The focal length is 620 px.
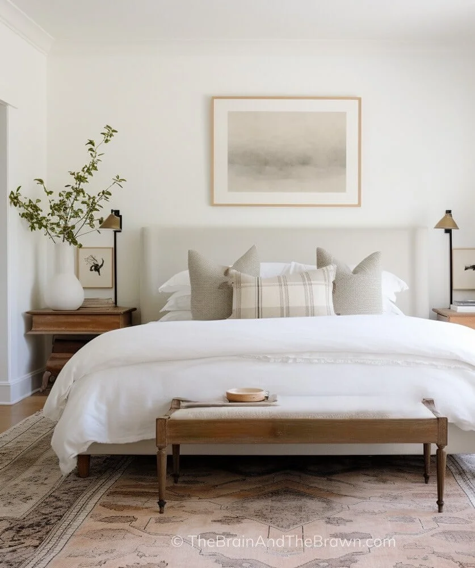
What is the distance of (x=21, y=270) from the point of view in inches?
177

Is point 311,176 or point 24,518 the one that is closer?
point 24,518

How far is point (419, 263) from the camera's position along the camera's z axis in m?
4.73

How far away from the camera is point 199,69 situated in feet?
15.9

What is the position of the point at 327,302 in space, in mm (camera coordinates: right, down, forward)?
(526, 108, 3596)

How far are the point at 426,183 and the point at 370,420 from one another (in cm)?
304

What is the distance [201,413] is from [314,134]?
3137 mm

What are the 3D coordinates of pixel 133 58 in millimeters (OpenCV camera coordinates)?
(-820, -1781, 4867)

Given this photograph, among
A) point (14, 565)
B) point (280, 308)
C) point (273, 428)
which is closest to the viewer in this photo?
point (14, 565)

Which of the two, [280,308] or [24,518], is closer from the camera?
[24,518]

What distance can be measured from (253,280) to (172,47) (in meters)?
2.24

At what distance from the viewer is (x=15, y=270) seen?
4387 millimetres

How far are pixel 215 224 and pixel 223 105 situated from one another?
3.07ft

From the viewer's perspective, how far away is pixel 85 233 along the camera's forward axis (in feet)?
16.1

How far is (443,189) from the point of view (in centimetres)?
484

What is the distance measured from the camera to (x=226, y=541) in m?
2.08

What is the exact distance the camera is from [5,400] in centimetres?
433

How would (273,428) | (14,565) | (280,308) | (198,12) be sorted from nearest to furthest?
(14,565) < (273,428) < (280,308) < (198,12)

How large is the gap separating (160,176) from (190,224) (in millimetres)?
447

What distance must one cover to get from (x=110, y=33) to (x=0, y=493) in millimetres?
3444

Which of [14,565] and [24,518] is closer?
[14,565]

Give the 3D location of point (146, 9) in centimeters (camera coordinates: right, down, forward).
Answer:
(-62, -186, 418)

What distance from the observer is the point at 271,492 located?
254 centimetres
